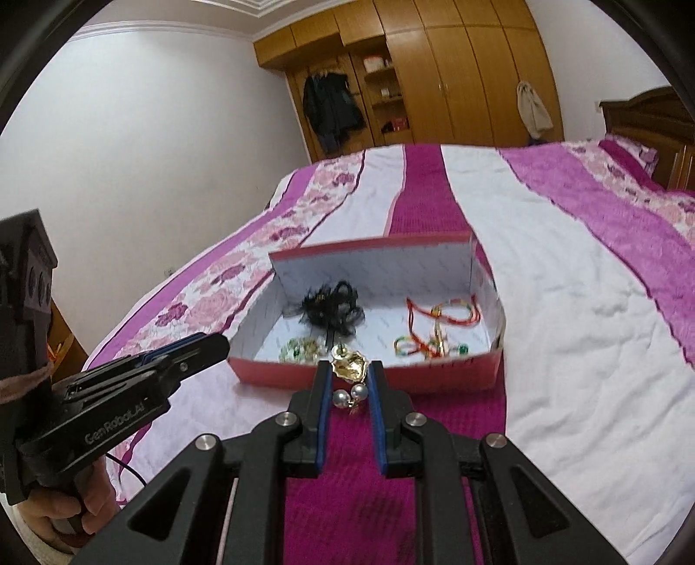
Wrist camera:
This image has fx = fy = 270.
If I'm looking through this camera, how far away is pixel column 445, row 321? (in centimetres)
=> 28.9 cm from the camera.
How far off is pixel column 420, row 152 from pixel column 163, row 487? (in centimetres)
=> Estimated: 132.5 cm.
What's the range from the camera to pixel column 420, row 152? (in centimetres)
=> 107.0 cm or so.
